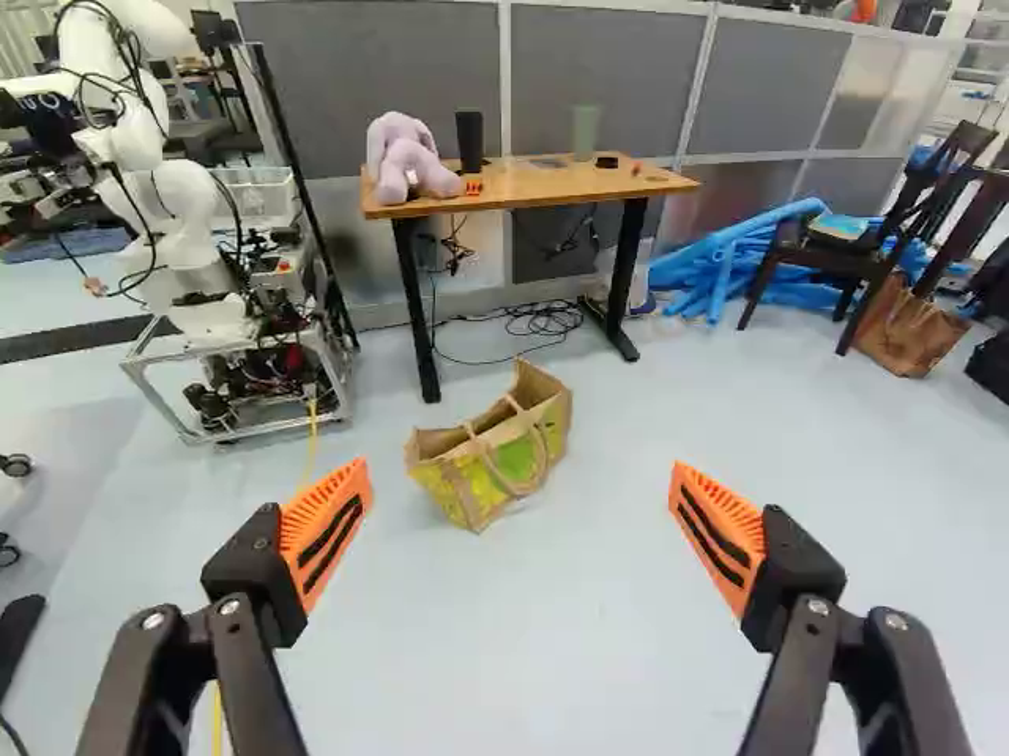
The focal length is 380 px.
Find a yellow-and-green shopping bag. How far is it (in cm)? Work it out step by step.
Pixel: (475, 481)
Edge pixels: (430, 493), (569, 391)
Size in the image = sqrt((569 - 430)**2 + (493 - 391)**2) = 172 px
Physical size ~ 46.6 cm
Distance from the camera = focal length * physical size / size in the image = 380 * 46.6 / 172 = 103.0 cm
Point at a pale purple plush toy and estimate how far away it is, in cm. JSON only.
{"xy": [407, 158], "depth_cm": 96.9}
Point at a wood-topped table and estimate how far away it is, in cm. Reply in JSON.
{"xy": [568, 192], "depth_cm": 111.5}
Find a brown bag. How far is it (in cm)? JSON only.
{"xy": [907, 331], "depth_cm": 153.2}
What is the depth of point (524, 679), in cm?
80.7
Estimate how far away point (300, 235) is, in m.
1.219
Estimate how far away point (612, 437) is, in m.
1.317
